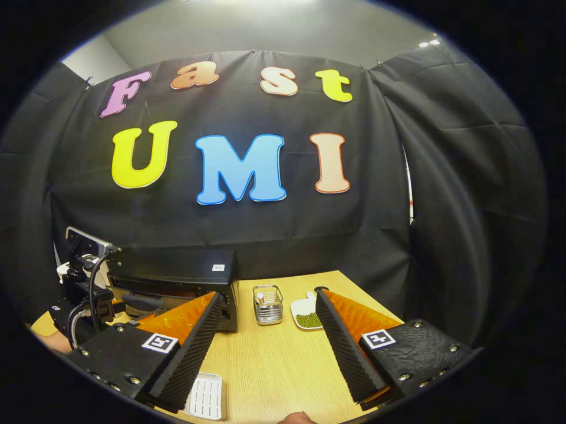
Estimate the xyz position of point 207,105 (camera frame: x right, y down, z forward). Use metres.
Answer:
(-0.303, -0.512, 0.627)

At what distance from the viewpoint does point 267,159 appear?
0.701 metres

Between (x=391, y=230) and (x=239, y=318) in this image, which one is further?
(x=391, y=230)

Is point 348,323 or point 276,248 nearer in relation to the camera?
point 348,323

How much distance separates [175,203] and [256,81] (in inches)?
28.16

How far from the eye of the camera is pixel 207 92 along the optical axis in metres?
0.620

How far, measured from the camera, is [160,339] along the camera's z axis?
0.180ft

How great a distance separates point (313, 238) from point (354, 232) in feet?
0.657

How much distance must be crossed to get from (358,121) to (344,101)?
0.451 ft

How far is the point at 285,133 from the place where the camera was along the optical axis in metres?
0.713

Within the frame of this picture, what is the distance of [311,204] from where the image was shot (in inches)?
29.66

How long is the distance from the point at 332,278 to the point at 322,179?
0.457 metres

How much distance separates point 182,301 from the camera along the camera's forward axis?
12.67 inches

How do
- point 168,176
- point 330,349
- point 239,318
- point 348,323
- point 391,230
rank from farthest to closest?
point 391,230
point 168,176
point 239,318
point 330,349
point 348,323

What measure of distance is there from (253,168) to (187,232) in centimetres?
38.2

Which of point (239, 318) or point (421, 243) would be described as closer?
point (239, 318)

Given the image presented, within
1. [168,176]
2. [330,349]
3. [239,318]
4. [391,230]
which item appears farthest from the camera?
[391,230]

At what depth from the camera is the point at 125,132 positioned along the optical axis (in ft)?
1.753

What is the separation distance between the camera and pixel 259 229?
0.714 meters

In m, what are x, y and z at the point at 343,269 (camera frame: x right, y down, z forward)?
(0.285, 0.299, 0.809)

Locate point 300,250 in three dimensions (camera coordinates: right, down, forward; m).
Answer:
(0.073, 0.179, 0.756)

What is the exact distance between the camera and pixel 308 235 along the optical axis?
75.9cm

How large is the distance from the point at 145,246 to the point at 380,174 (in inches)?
43.52
